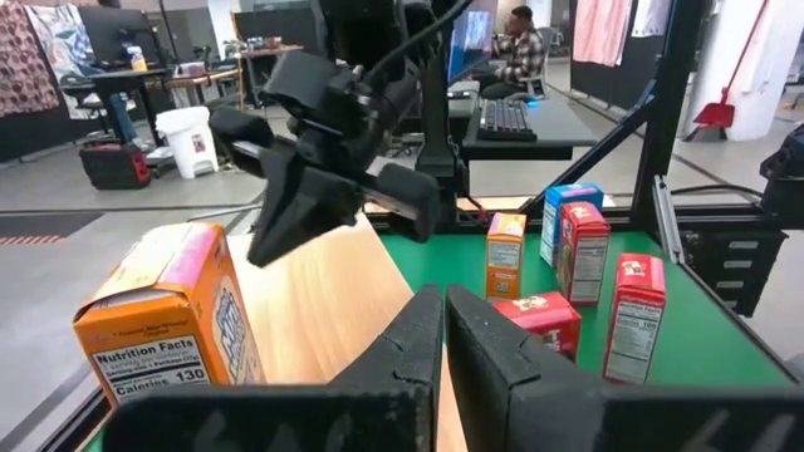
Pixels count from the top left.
**Question:** Does the orange box at pixel (506, 232) appear on the left or right relative to the tool tip?
**Answer:** Right

**Question:** Relative to the gripper, is the red box at pixel (641, 295) on the left?
**Answer:** No

**Question:** Is the orange box at pixel (506, 232) beyond where the jaws end up after a 24 cm advance along their pointing direction?
**Answer:** Yes

